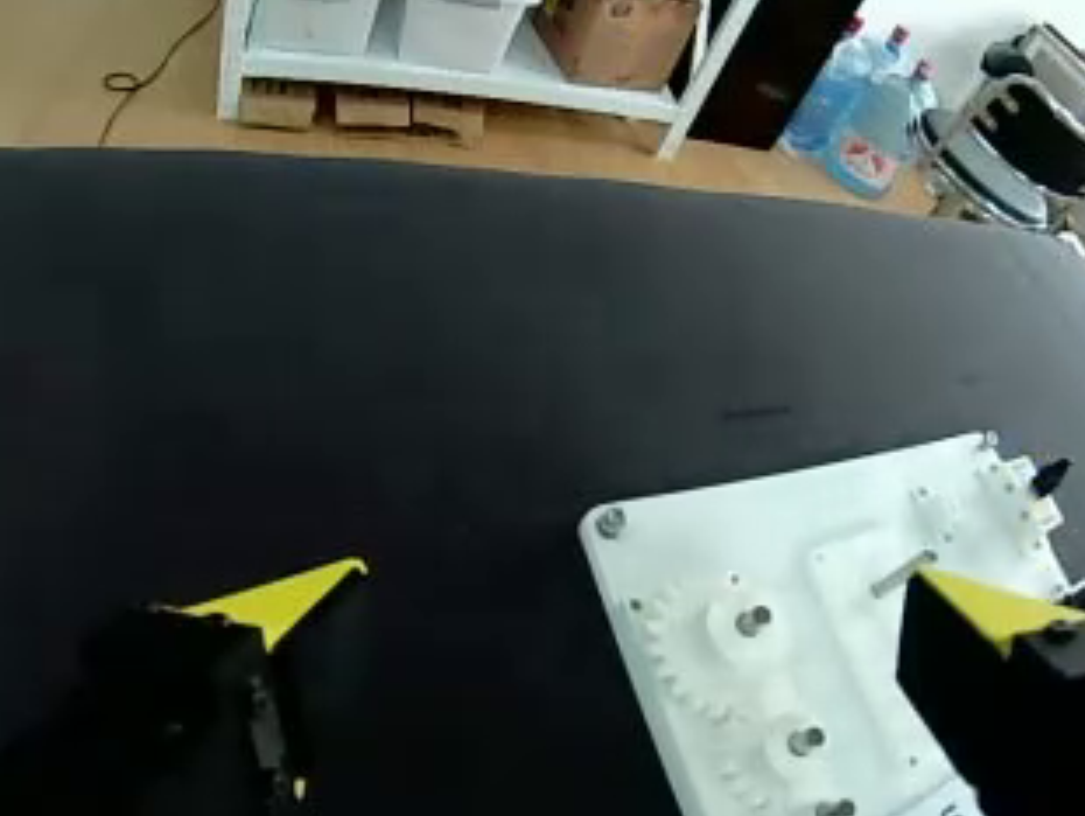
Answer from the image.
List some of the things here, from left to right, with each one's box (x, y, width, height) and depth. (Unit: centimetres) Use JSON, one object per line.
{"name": "large water bottle", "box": [780, 18, 95, 140], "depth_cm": 194.6}
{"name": "large water bottle", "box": [822, 74, 92, 126], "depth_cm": 195.9}

